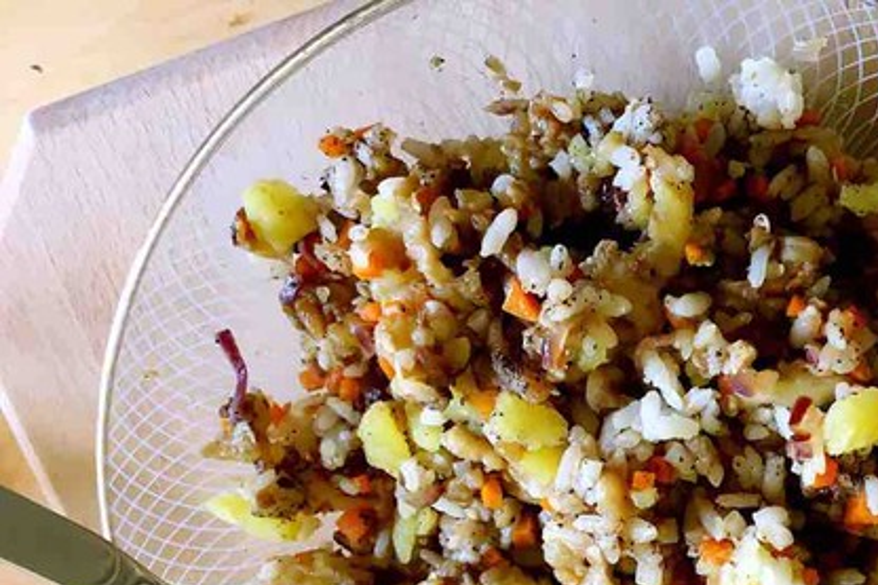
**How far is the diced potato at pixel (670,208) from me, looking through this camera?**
I'd say 42.5 centimeters.

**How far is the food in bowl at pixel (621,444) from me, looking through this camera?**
I'd say 43.1 centimeters.

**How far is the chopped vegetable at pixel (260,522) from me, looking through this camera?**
I'd say 46.1 centimeters.

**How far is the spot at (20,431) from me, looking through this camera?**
I'd say 52.6 centimeters.

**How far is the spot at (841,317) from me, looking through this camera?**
I'd say 42.2 centimeters.

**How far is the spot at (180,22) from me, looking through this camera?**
I'd say 51.1 centimeters.

